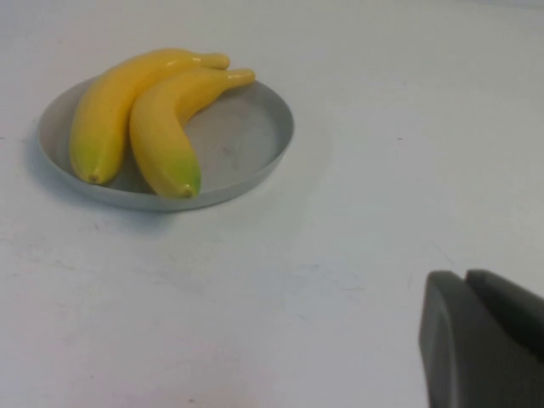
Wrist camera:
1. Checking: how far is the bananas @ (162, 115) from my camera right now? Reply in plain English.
It's about 359 mm away.
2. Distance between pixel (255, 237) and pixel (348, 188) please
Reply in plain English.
Roughly 89 mm in a straight line.
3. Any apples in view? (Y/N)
N
